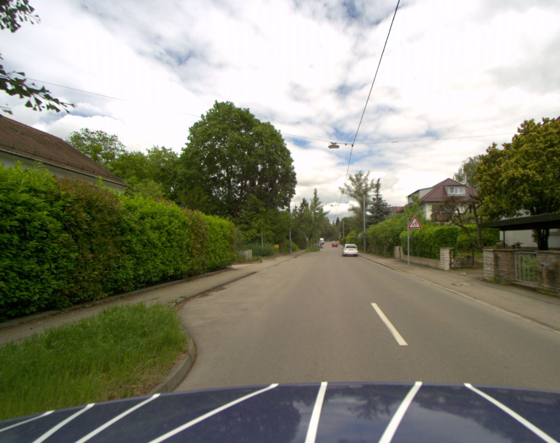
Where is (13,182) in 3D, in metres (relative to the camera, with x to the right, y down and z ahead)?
(-5.00, -0.70, 6.37)

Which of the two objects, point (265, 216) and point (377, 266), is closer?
point (377, 266)

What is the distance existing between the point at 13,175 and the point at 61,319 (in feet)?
10.4

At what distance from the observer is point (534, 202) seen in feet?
41.5

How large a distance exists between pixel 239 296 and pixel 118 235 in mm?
3817

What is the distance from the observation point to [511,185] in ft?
41.6

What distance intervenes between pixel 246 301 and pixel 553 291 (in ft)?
27.8

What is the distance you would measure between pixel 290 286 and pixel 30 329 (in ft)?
23.7

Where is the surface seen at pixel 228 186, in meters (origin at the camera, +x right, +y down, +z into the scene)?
(-7.34, -5.14, 45.38)

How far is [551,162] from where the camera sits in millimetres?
11867

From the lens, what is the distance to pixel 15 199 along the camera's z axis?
6.12m

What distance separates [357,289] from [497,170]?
10.9 metres

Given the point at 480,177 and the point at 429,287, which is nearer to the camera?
the point at 429,287

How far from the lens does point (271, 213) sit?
3613 centimetres

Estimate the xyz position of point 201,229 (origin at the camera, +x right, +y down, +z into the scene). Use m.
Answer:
(-3.37, 0.39, 13.36)

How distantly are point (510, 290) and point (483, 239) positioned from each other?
40.1 ft

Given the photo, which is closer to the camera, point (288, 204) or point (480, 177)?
point (480, 177)

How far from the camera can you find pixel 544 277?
6.40 meters

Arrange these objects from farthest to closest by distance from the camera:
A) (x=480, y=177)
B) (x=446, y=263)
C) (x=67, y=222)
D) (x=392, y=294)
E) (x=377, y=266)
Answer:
1. (x=377, y=266)
2. (x=480, y=177)
3. (x=446, y=263)
4. (x=392, y=294)
5. (x=67, y=222)

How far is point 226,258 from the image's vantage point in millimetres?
16385

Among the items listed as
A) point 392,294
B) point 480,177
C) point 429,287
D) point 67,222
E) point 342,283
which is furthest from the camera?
point 480,177

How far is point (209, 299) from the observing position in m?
9.25

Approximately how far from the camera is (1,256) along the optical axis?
5.87 m
